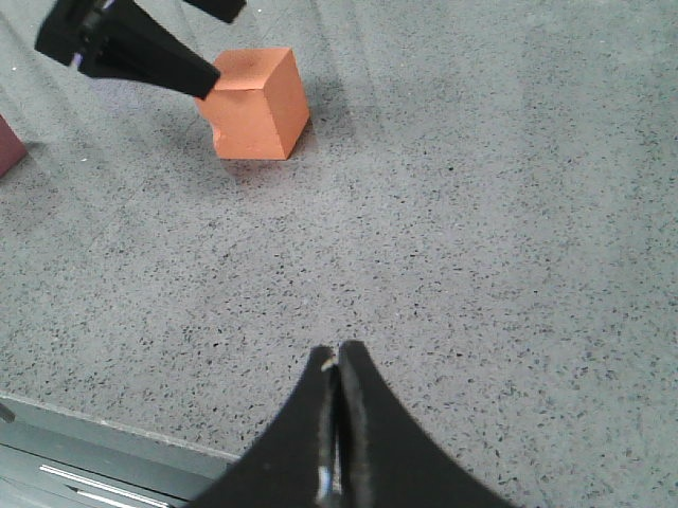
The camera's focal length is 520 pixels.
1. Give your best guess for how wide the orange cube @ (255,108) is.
Somewhere near 8.5 centimetres.
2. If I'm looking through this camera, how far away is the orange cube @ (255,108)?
37.1 centimetres.
